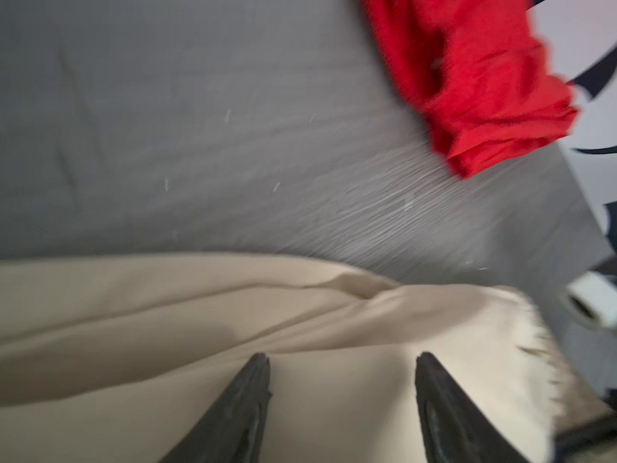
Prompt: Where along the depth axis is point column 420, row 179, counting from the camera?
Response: The camera is 21 cm from point column 420, row 179.

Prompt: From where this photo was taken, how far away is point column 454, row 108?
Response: Maybe 19 cm.

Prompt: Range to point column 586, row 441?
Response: The camera is 14 cm from point column 586, row 441.

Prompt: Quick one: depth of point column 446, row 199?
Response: Somewhere near 21 cm.

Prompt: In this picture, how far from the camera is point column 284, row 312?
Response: The depth is 14 cm.

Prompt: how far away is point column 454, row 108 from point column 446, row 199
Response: That's roughly 7 cm.

